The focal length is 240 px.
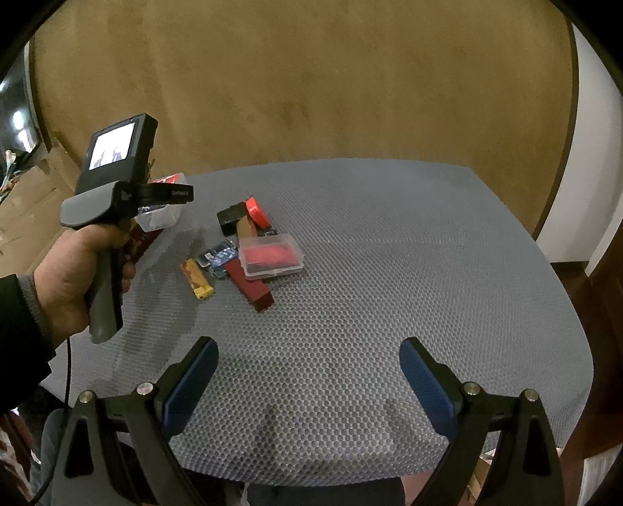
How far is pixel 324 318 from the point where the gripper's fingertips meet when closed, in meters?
0.123

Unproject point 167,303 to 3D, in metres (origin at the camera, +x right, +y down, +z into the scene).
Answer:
(-0.188, 0.047, 0.275)

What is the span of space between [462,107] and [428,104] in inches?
3.87

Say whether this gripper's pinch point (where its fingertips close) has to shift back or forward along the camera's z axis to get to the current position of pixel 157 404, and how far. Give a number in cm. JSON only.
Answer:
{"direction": "back", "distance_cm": 7.0}

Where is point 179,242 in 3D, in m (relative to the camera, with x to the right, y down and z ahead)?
(-0.220, -0.043, 0.363)

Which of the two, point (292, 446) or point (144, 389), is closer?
point (144, 389)

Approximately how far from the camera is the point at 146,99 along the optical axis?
377 millimetres

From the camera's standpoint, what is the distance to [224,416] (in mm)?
182

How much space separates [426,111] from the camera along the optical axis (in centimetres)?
41.6

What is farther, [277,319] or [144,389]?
[277,319]

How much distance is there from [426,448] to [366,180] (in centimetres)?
44.7

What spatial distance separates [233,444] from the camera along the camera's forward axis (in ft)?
0.529

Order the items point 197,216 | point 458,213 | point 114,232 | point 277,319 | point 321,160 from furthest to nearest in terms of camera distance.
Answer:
point 321,160 > point 197,216 > point 458,213 > point 277,319 > point 114,232

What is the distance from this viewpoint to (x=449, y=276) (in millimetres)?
270

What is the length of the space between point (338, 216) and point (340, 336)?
0.200 meters

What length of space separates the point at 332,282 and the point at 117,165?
0.270 m

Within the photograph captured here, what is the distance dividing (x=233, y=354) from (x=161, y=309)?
0.425 ft

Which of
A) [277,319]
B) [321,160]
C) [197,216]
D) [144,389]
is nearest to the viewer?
[144,389]

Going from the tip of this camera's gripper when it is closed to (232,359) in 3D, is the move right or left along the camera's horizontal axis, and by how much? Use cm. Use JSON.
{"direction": "left", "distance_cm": 7.9}

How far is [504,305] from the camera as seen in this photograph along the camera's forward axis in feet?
0.752

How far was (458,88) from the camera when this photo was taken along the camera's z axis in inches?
13.91

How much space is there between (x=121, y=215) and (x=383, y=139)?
538mm

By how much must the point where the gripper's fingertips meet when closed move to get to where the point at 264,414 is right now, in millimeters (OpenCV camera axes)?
(-41, 95, 53)

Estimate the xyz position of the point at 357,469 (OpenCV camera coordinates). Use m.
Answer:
(0.040, 0.169, 0.143)

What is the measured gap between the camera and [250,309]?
263 mm

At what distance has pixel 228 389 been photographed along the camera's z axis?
200 mm

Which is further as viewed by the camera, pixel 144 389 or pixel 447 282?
pixel 447 282
